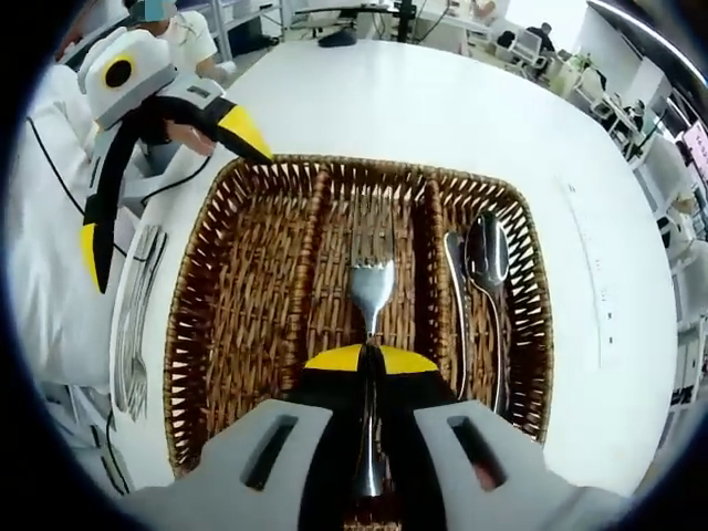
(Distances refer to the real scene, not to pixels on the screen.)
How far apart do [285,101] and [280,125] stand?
96mm

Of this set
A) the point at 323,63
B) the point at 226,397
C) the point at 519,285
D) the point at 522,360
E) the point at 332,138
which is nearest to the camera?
the point at 226,397

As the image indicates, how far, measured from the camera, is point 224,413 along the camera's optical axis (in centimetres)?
14.1

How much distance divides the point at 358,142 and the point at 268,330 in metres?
0.267

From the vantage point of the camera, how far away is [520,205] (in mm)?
212

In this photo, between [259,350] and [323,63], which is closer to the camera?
[259,350]

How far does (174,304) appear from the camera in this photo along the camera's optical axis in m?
0.142

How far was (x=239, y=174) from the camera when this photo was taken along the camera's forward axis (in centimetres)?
21.8

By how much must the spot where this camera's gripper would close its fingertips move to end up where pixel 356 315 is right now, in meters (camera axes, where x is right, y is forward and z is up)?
(-0.020, 0.066, -0.001)

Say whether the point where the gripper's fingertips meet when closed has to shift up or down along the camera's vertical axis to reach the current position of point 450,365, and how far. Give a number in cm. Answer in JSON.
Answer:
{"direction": "down", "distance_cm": 4.4}

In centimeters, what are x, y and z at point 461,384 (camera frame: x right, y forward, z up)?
(8.2, 16.6, -11.6)

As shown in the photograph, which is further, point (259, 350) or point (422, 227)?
point (422, 227)

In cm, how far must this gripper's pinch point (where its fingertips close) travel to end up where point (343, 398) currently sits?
6.5

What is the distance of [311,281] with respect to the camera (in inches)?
7.78

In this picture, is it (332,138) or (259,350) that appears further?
(332,138)

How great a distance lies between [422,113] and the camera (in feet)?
1.195

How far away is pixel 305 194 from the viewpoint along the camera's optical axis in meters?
0.243

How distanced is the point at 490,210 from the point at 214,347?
315 mm

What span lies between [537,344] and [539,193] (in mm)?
252

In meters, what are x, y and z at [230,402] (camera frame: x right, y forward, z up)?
(-0.119, 0.147, -0.134)

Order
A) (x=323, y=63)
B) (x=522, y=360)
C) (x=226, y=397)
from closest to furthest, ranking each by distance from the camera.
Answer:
(x=226, y=397)
(x=522, y=360)
(x=323, y=63)

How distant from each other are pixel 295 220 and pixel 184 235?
0.150 m

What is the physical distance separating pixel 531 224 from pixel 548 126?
19.49 inches

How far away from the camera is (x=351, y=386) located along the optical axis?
2.85 inches

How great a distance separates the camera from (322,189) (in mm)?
218

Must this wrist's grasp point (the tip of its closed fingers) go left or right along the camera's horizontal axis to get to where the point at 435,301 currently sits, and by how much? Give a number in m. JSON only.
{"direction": "right", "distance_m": 0.046}

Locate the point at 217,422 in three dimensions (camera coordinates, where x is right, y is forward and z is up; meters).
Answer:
(-0.135, 0.135, -0.156)
